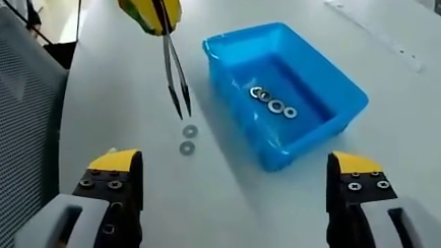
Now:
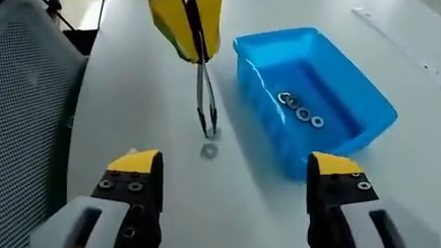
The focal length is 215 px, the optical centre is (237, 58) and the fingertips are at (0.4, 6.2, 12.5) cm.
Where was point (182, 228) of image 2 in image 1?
[166, 225]
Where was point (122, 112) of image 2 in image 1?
[104, 119]
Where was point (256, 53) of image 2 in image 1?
[226, 52]
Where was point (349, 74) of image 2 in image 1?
[317, 64]
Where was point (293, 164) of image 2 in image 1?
[268, 156]
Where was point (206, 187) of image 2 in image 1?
[186, 183]
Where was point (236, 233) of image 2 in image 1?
[218, 227]
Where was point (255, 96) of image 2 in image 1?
[227, 93]
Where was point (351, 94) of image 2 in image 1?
[321, 83]
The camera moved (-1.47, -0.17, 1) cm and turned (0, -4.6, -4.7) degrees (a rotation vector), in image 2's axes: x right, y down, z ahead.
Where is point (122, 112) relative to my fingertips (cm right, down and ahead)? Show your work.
Match in image 1: (104, 119)
Lens distortion: too large to triangulate
Estimated depth ~ 21.6 cm
Right of the camera ~ -13.2 cm
Down from the camera ~ 6.2 cm
Offset = (right, down, depth) - fingertips = (-13.2, 6.2, 21.6) - (0.4, 6.2, 12.5) = (-13.6, 0.0, 9.1) cm
Would closing now pinch that exact spot? no
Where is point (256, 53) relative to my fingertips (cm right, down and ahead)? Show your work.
Match in image 1: (226, 52)
Lens distortion: small
Corrected for the turn = (226, 52) rotated by (0, 4.6, 4.7) degrees = (244, 52)
Parallax in x = 244 - 256 = -12 px
Pixels from centre = 244 - 237 = 7 px
Depth = (focal length * move right - pixels from centre * move ahead) / parallax = (215 * (-1.47) - 7 * 1) / (-12) = (-316.05 - 7) / (-12) = -323.05 / (-12) = 26.9 cm
Right of the camera = (x - centre x) * depth / focal length = (256 - 237) * 26.9 / 215 = 2.4 cm
Down from the camera = (y - centre y) * depth / focal length = (53 - 58) * 26.9 / 215 = -0.6 cm
Offset = (right, down, depth) - fingertips = (2.4, -0.6, 26.9) - (0.4, 6.2, 12.5) = (2.0, -6.8, 14.4) cm
Would closing now pinch that exact spot? no
